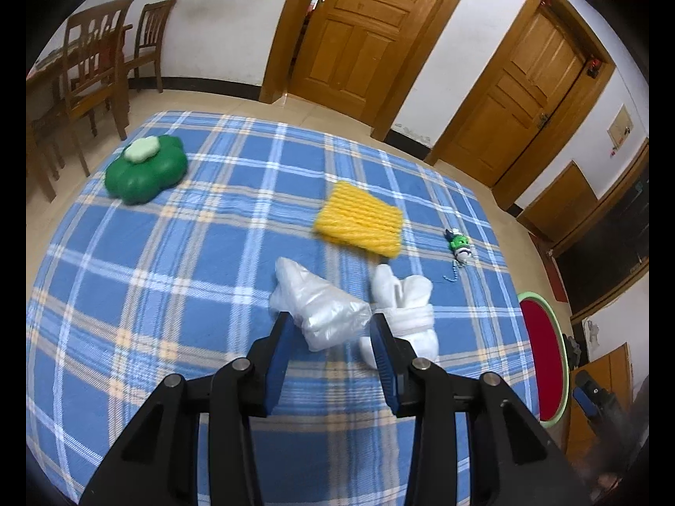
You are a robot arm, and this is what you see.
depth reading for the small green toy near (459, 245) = 24.9 centimetres
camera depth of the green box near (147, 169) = 15.8 centimetres
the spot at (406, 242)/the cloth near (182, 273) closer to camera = the cloth near (182, 273)
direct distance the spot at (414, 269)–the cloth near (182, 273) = 20.4 centimetres
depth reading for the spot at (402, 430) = 13.6 centimetres
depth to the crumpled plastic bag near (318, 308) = 12.9 centimetres
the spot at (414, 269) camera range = 22.4 centimetres
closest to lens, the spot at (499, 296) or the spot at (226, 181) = the spot at (226, 181)
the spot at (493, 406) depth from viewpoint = 5.1 centimetres
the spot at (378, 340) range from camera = 9.9 centimetres
